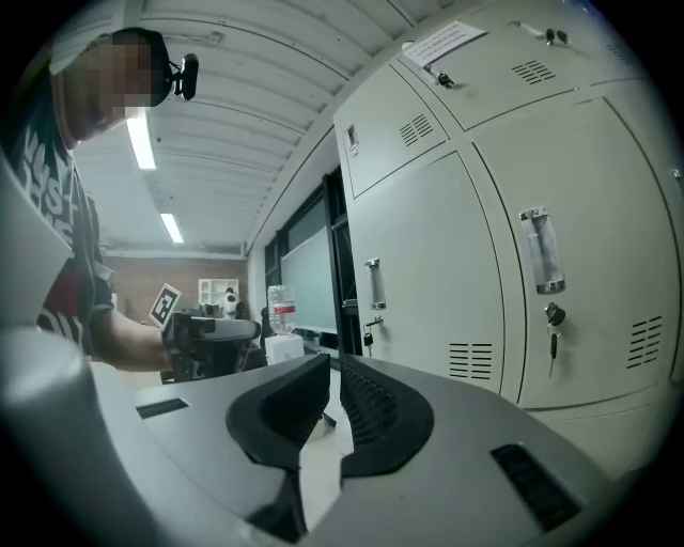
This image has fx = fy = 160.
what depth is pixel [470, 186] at About 19.5 centimeters
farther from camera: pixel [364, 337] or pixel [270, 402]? Pixel [364, 337]
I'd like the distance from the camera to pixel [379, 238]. About 34.4 centimeters
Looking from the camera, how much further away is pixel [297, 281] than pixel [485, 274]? About 226.1 centimeters
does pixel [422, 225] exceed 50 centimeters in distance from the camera No
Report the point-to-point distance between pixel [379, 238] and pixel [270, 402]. About 33.8 centimeters
